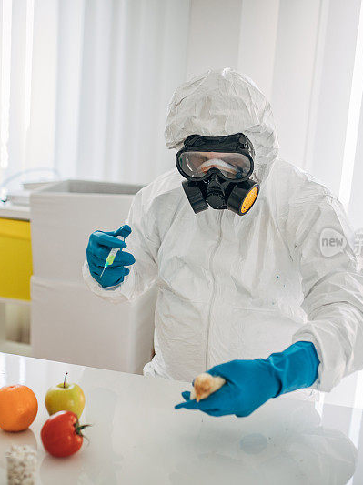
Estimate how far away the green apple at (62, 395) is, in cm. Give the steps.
Edges: (67, 372), (79, 418)
Physical span: about 9.8 cm
Apparent span = sqrt((79 - 67)^2 + (418 - 372)^2) = 48 px
Focal length: about 560 px
Distance from the camera = focal length * physical span / apparent span = 560 * 9.8 / 48 = 114.3 cm
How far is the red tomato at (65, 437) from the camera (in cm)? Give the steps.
Edges: (42, 425), (90, 425)
Physical span: about 8.9 cm
Apparent span = 90 - 42 = 48 px
Distance from the camera = focal length * physical span / apparent span = 560 * 8.9 / 48 = 103.8 cm
